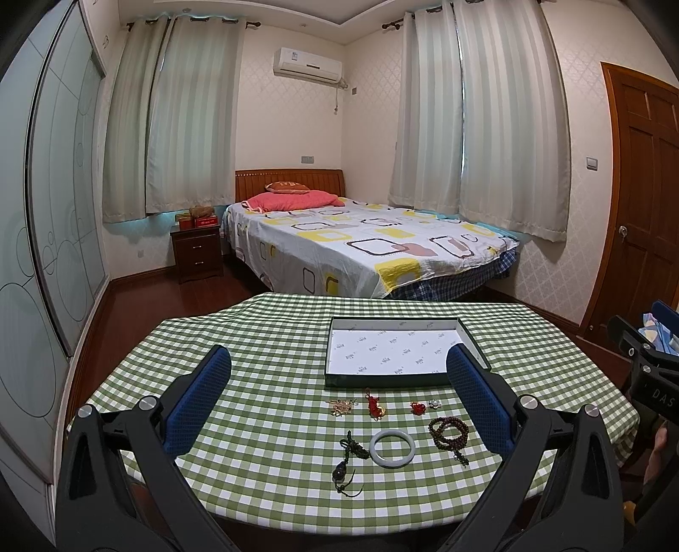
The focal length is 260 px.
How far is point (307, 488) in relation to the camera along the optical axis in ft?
0.836

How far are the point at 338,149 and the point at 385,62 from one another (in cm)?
127.8

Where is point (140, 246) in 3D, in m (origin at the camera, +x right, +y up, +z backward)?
(-1.916, 0.261, -1.977)

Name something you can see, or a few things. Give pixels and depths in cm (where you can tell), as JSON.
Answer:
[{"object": "sliding wardrobe", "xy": [47, 212]}, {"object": "dark cord pendant", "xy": [342, 466]}, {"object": "red knot charm", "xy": [374, 406], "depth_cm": 39.3}, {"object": "bed", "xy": [361, 246], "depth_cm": 108.5}, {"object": "pale jade bangle", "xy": [393, 449]}, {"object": "green checked table", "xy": [272, 408], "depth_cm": 39.1}]

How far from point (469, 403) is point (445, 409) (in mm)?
372

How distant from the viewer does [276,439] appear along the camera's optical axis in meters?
0.331

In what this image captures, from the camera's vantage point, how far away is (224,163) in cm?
218.4

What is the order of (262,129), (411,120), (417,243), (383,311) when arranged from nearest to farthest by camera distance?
(383,311) → (417,243) → (411,120) → (262,129)

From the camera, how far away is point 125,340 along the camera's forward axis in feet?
3.948

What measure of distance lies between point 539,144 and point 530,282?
102.3 centimetres

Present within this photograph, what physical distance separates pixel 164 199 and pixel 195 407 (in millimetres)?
2492

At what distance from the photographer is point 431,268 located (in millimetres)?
1012

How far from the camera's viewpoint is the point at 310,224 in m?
1.592

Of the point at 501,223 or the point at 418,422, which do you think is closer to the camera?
the point at 418,422

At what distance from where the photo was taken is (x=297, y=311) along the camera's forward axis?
75.6cm

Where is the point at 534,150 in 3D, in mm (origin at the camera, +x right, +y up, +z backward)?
(1352, 854, -1281)

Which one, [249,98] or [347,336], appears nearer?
[347,336]

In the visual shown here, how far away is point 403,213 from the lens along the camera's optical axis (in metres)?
2.175
